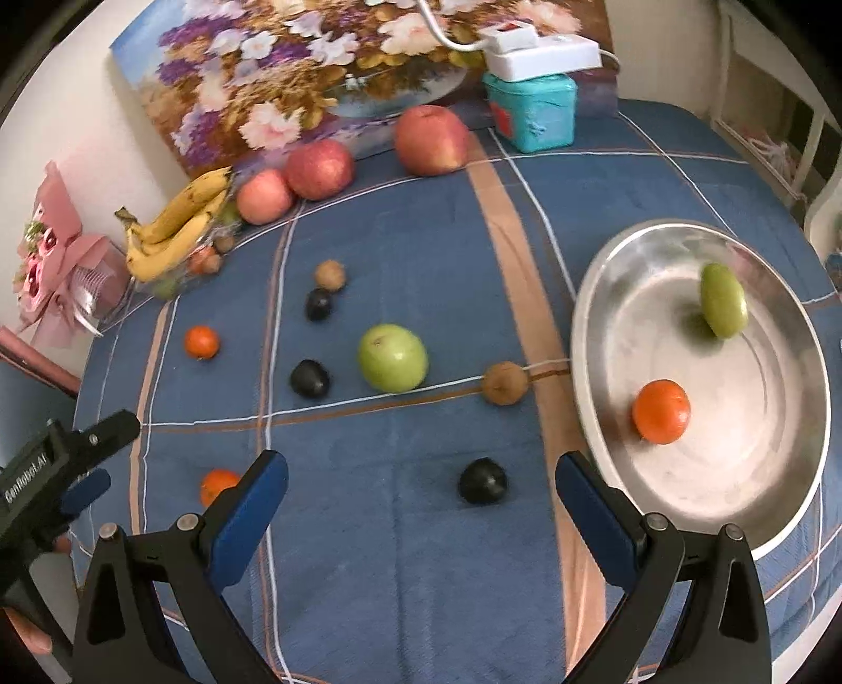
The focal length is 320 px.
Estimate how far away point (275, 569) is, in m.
0.18
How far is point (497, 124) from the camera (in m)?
0.28
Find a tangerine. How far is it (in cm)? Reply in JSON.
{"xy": [661, 411], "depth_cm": 13.4}
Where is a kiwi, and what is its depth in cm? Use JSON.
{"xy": [504, 382], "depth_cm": 17.3}
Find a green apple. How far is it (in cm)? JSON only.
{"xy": [392, 358], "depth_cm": 17.2}
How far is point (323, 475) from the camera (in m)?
0.20
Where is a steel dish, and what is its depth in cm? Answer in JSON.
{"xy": [589, 315], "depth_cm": 16.3}
